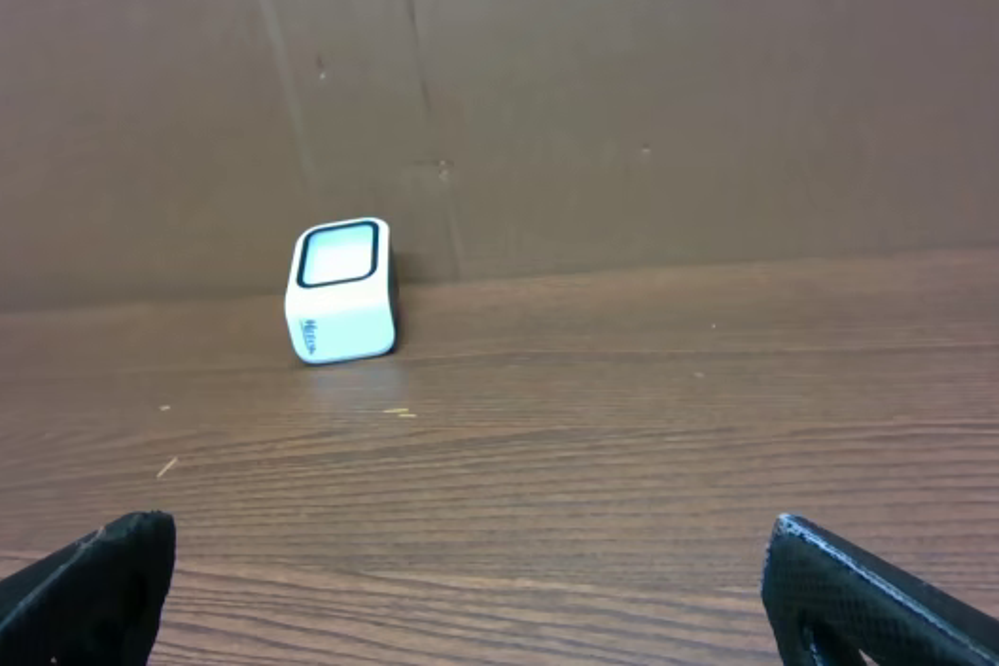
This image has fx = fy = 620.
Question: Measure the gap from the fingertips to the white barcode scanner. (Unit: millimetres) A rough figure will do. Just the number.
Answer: 438

